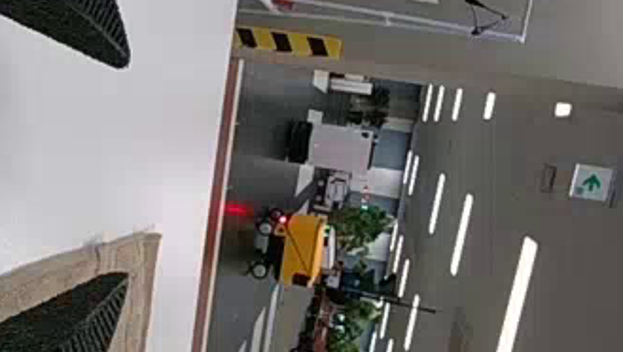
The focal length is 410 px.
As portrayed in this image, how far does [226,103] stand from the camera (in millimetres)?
2893

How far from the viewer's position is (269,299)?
6.07 meters

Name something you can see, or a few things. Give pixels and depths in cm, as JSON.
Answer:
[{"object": "ceiling", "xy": [493, 209], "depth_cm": 524.7}]

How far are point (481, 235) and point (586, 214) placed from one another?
2427 mm

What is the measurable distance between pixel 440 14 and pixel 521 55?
0.42 metres

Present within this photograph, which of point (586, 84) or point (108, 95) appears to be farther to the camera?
point (586, 84)

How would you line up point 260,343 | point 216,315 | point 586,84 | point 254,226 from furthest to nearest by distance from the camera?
point 260,343
point 254,226
point 216,315
point 586,84

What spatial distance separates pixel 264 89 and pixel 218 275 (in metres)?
1.75

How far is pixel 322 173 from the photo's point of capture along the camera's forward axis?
34.563 feet

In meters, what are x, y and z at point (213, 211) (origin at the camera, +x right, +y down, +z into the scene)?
(-0.746, 0.264, 3.063)

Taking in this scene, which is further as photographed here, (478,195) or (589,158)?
(478,195)

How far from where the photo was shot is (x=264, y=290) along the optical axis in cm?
556.5

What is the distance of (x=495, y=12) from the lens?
178.0 cm

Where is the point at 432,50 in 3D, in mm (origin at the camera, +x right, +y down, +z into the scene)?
(574, -601, 1969)

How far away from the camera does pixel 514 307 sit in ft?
13.24

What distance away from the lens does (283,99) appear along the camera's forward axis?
472.0 centimetres

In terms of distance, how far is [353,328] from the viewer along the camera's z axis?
1221.4 centimetres

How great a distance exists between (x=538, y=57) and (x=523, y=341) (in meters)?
2.87
